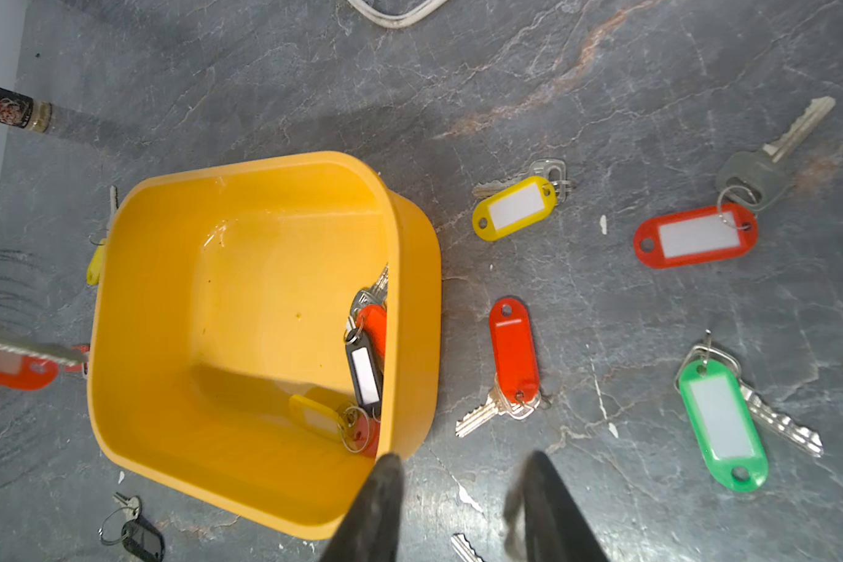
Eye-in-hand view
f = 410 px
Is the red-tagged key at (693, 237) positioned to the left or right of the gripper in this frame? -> right
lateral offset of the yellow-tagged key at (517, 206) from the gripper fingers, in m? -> 0.027 m right
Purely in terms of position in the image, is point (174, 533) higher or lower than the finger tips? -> lower
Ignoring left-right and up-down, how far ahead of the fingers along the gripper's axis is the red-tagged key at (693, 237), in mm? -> around 101 mm
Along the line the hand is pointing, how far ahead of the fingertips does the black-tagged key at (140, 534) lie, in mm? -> around 127 mm
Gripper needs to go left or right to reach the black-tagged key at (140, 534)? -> left
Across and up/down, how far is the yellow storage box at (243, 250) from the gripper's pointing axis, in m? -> 0.170 m left, then 0.068 m down
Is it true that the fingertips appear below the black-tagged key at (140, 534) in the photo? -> no
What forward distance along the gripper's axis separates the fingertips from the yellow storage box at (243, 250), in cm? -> around 21.0 cm
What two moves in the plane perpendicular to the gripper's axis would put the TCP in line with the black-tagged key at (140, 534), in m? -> 0.259 m left, then 0.264 m down
